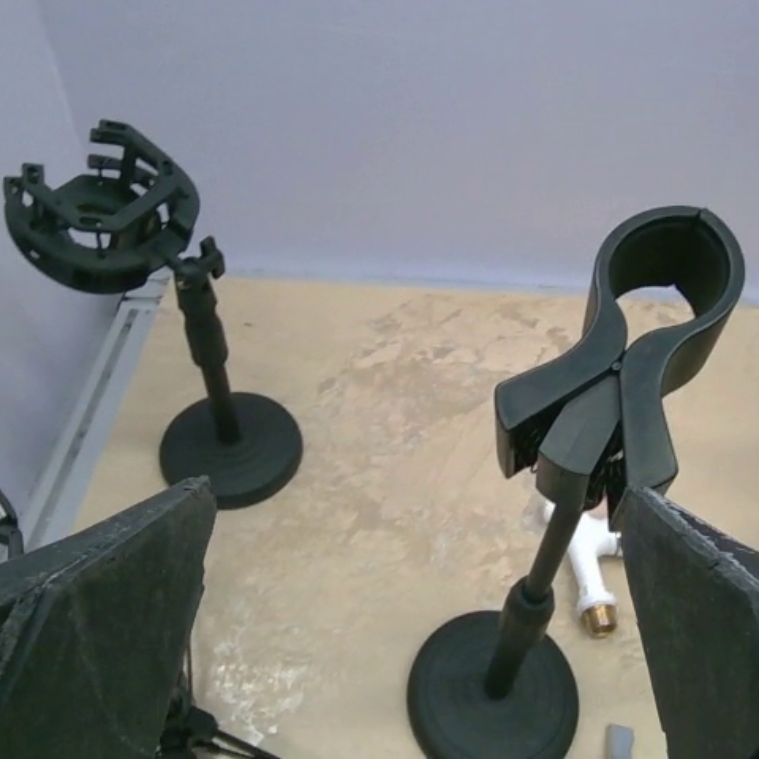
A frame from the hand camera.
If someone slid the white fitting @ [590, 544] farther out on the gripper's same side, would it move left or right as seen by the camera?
Right
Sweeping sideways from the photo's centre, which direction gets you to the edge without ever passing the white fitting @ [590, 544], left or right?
Left
